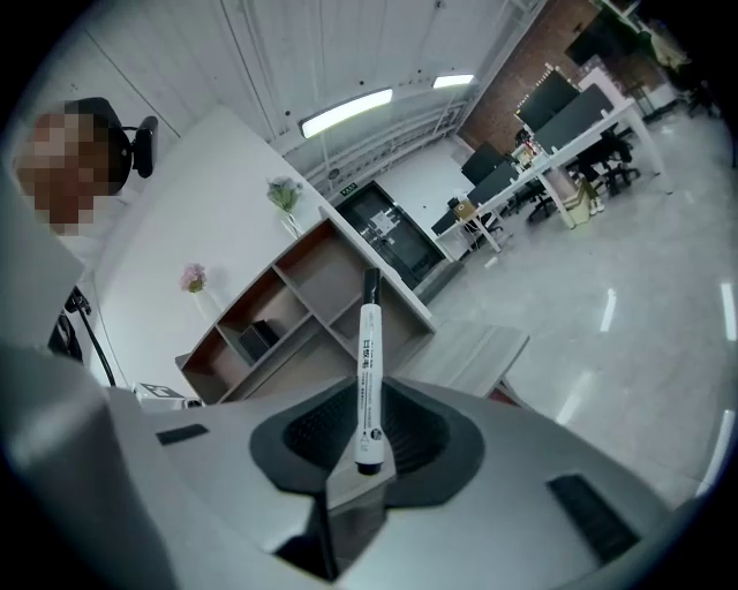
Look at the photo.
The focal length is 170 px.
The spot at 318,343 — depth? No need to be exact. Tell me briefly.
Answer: Close to 0.7 m.
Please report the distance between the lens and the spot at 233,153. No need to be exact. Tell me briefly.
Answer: That's 0.7 m.
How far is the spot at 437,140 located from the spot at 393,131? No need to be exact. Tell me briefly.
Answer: It comes to 2.0 m.
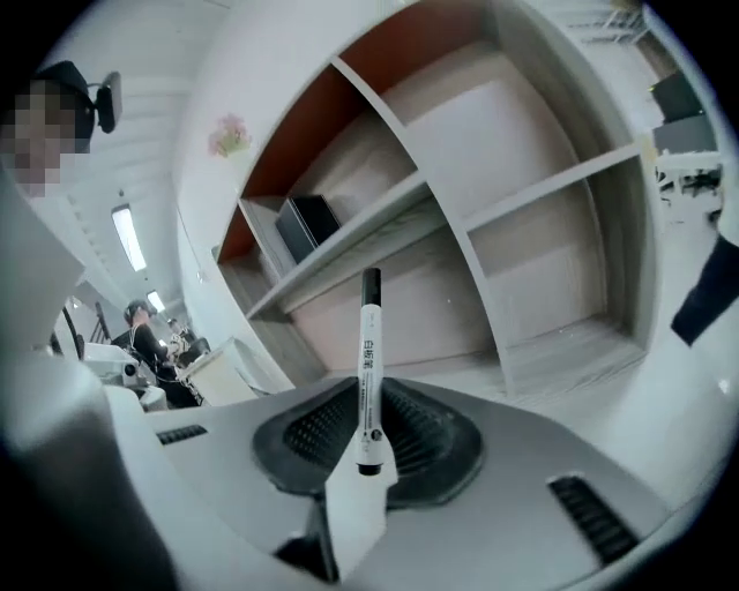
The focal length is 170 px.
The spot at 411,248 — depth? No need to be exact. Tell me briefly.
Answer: Close to 0.3 m.
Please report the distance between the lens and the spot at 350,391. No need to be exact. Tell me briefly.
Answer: That's 0.1 m.
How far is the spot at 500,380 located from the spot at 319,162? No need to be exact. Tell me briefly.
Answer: It comes to 0.6 m.
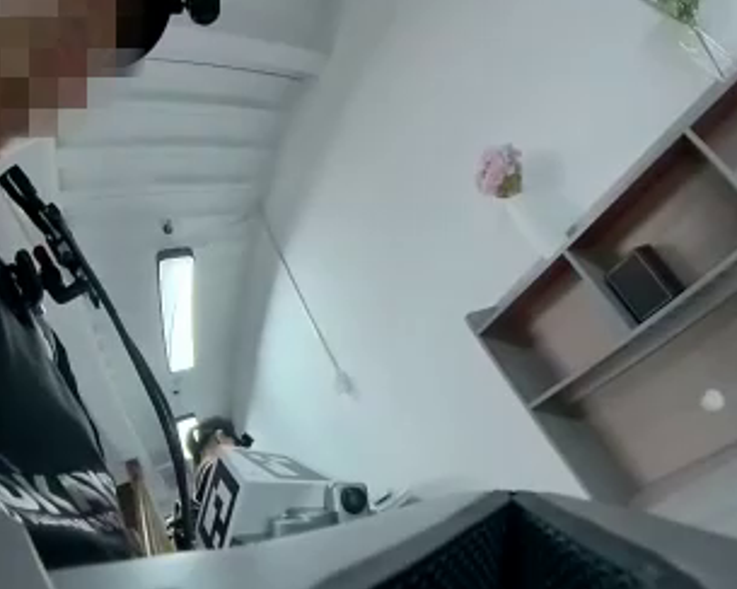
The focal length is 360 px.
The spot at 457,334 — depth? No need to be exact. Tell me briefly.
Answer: Close to 1.1 m.
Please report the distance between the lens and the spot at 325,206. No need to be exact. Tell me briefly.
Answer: That's 1.6 m.
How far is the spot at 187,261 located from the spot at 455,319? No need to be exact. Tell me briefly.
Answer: It comes to 1.5 m.
